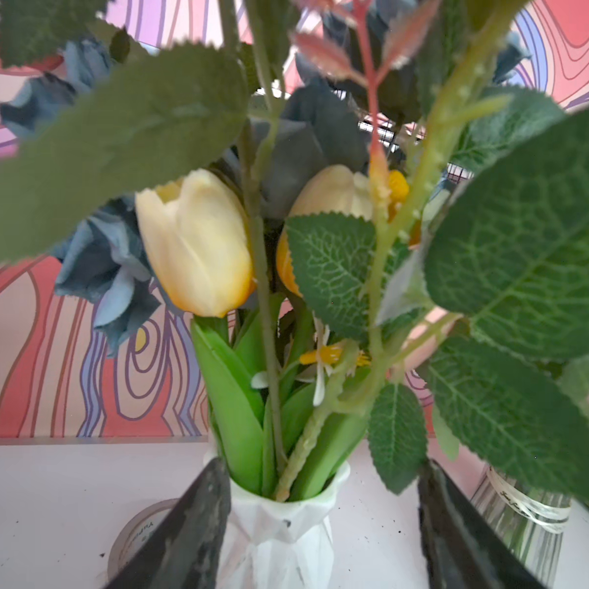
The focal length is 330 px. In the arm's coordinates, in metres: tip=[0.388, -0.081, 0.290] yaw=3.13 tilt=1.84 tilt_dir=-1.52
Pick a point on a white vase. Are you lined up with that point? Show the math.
White vase: at (286, 536)
Going straight down, the gripper lands at: (319, 476)
Gap right in the image ≈ -0.002 m
Gap up in the image ≈ 0.030 m, after correcting for the viewing angle (in raw pixels, the point is below the landing spot)
Image right, in the arm's axes = (cos(yaw), sin(yaw)) = (cos(3.13), sin(3.13)) = (-1.000, 0.012)
Image up, in the arm's axes = (-sin(yaw), cos(yaw)) = (-0.012, -1.000)
Move = gap right · image right + gap up · image up = -0.002 · (-1.000, 0.012) + 0.030 · (-0.012, -1.000) = (0.002, -0.030) m
Goal = tip + move = (0.388, -0.081) + (0.002, -0.030) = (0.390, -0.111) m
Distance to move = √(0.002² + (-0.030)²) = 0.030 m
Lined up (within 0.02 m)? 0.030 ≥ 0.02, so no
